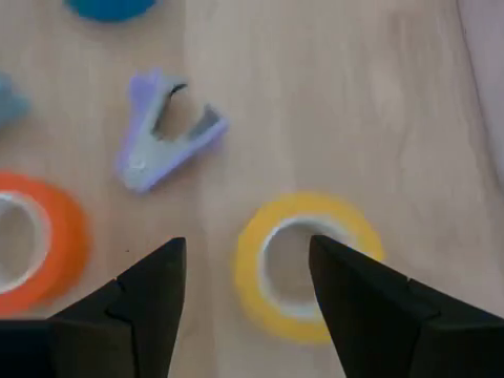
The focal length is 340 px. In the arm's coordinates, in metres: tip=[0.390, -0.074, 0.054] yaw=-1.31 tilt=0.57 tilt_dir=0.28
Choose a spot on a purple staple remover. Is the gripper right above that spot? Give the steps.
Purple staple remover: pixel (151, 156)
Where the gripper would land: (241, 253)
Error right in the picture: about -0.040 m
Error up in the picture: about 0.044 m
Picture right, in the arm's axes = (cos(yaw), sin(yaw)) = (cos(-1.31), sin(-1.31)) = (0.258, -0.966)
Picture up, in the arm's axes = (-sin(yaw), cos(yaw)) = (0.966, 0.258)
Move = error right * picture right + error up * picture up = -0.040 * (0.258, -0.966) + 0.044 * (0.966, 0.258) = (0.032, 0.050) m
New position = tip + move = (0.390, -0.074) + (0.032, 0.050) = (0.422, -0.024) m
Distance to move = sqrt(0.032^2 + 0.050^2) = 0.059 m
Lined up (within 0.02 m)? 0.059 >= 0.02, so no
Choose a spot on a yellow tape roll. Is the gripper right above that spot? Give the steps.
Yellow tape roll: pixel (319, 211)
Where the gripper would land: (241, 253)
Error right in the picture: about 0.033 m
Error up in the picture: about 0.017 m
Picture right, in the arm's axes = (cos(yaw), sin(yaw)) = (cos(-1.31), sin(-1.31)) = (0.258, -0.966)
Picture up, in the arm's axes = (-sin(yaw), cos(yaw)) = (0.966, 0.258)
Move = error right * picture right + error up * picture up = 0.033 * (0.258, -0.966) + 0.017 * (0.966, 0.258) = (0.025, -0.027) m
New position = tip + move = (0.390, -0.074) + (0.025, -0.027) = (0.415, -0.101) m
Distance to move = sqrt(0.025^2 + (-0.027)^2) = 0.037 m
Lined up (within 0.02 m)? 0.037 >= 0.02, so no
